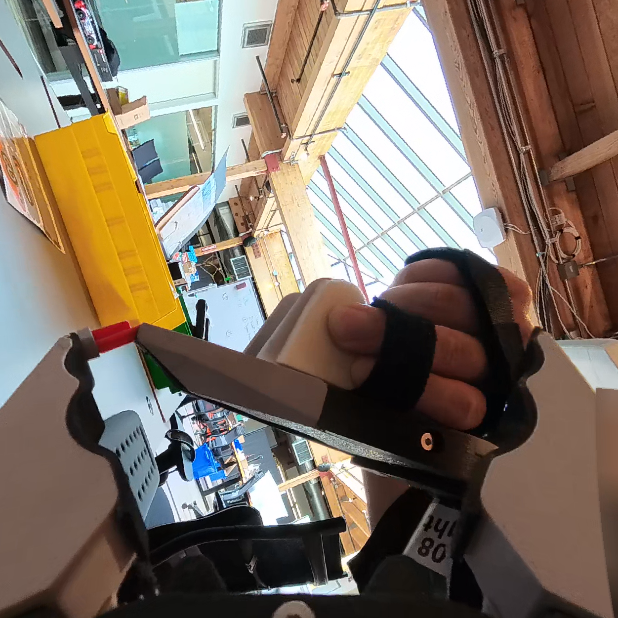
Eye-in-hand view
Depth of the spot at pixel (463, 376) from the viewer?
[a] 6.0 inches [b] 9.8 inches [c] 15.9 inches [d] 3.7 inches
a
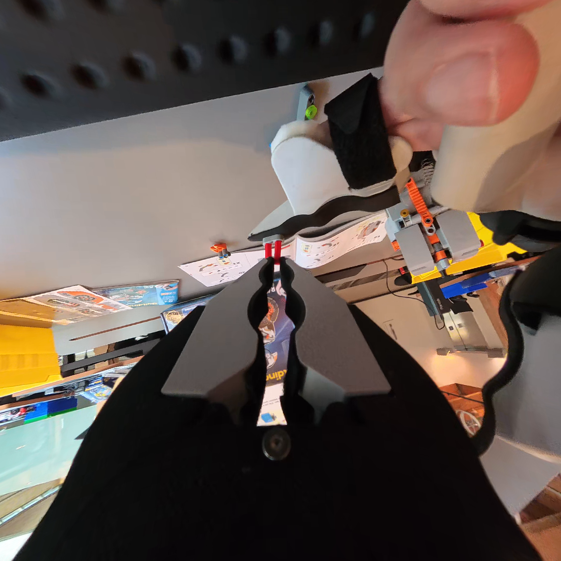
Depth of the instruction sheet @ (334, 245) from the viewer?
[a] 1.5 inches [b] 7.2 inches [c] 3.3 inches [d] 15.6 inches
d
